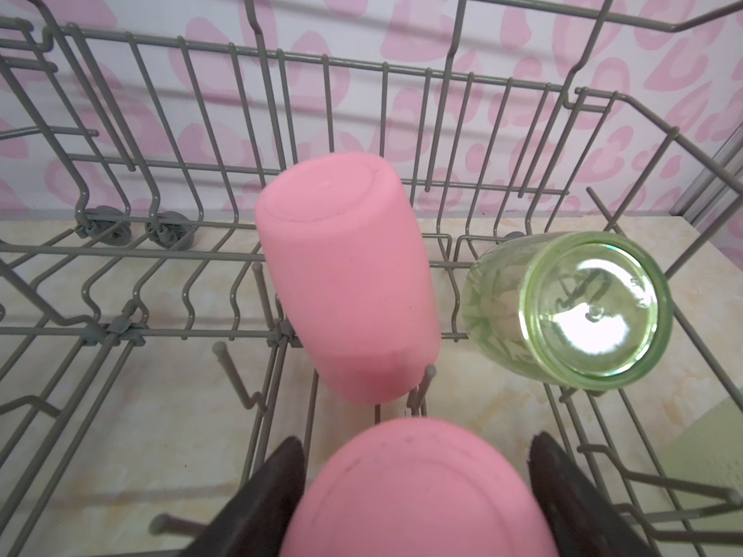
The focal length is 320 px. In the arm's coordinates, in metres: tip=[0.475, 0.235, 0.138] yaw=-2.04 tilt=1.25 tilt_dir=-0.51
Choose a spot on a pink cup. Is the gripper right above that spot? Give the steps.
Pink cup: at (418, 496)
Spot straight below the gripper: (409, 456)
Error right in the picture ≈ 0.000 m
Error up in the picture ≈ -0.013 m
Picture right, in the arm's axes = (cos(yaw), sin(yaw)) = (cos(-2.04), sin(-2.04)) = (-0.452, -0.892)
Picture up, in the arm's axes = (-sin(yaw), cos(yaw)) = (0.892, -0.452)
Move = error right * picture right + error up * picture up = 0.000 * (-0.452, -0.892) + (-0.013) * (0.892, -0.452) = (-0.012, 0.006) m
Target = tip + move = (0.475, 0.235) + (-0.012, 0.006) = (0.463, 0.241) m
Distance to move = sqrt((-0.012)^2 + 0.006^2) = 0.013 m
Lined up (within 0.02 m)? 0.013 < 0.02, so yes
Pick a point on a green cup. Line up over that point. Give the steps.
Green cup: at (596, 304)
Spot straight below the gripper: (409, 456)
Error right in the picture ≈ 0.078 m
Error up in the picture ≈ 0.054 m
Picture right, in the arm's axes = (cos(yaw), sin(yaw)) = (cos(-2.04), sin(-2.04)) = (-0.452, -0.892)
Picture up, in the arm's axes = (-sin(yaw), cos(yaw)) = (0.892, -0.452)
Move = error right * picture right + error up * picture up = 0.078 * (-0.452, -0.892) + 0.054 * (0.892, -0.452) = (0.013, -0.094) m
Target = tip + move = (0.475, 0.235) + (0.013, -0.094) = (0.488, 0.141) m
Distance to move = sqrt(0.013^2 + (-0.094)^2) = 0.095 m
Lined up to begin with (within 0.02 m)? 0.095 >= 0.02, so no
